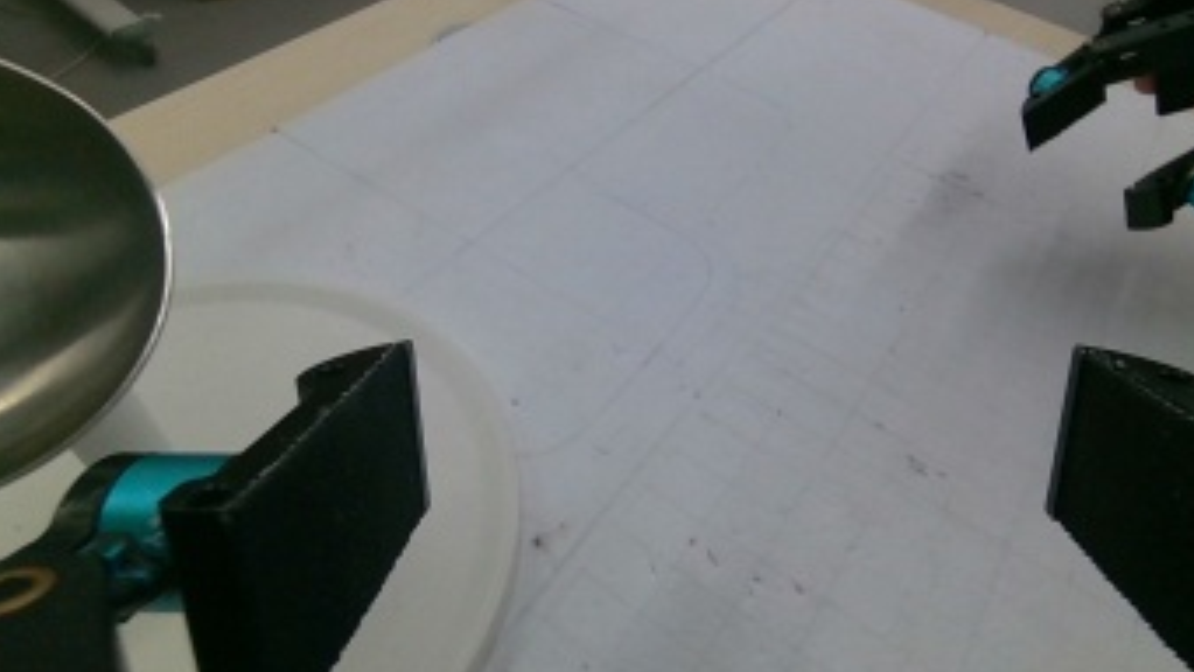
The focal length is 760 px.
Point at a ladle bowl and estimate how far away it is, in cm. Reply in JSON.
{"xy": [15, 253], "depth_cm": 14.3}
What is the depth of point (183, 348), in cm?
27.4
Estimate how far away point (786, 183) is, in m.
0.402
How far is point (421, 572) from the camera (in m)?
0.232
